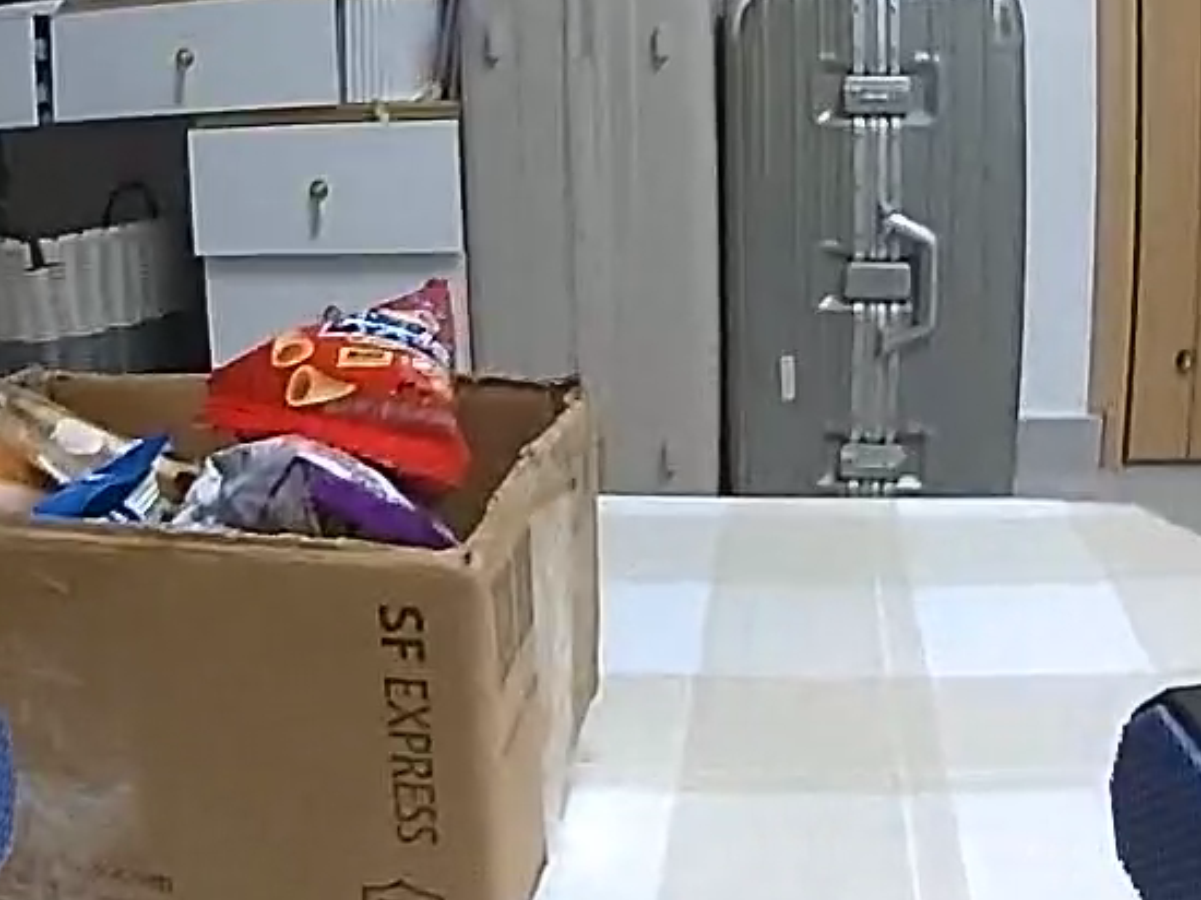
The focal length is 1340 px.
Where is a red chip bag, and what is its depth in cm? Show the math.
Pixel: (363, 383)
Endpoints: (205, 416), (450, 386)
Apparent span = sqrt((450 - 205)^2 + (416 - 386)^2) = 247 px
True span: about 6.6 cm
Distance = focal length * true span / apparent span = 1340 * 6.6 / 247 = 35.8 cm
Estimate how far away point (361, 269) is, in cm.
172.2
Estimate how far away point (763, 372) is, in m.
1.720
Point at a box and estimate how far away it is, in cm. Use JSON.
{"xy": [278, 748], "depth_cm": 25.4}
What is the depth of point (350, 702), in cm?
25.0
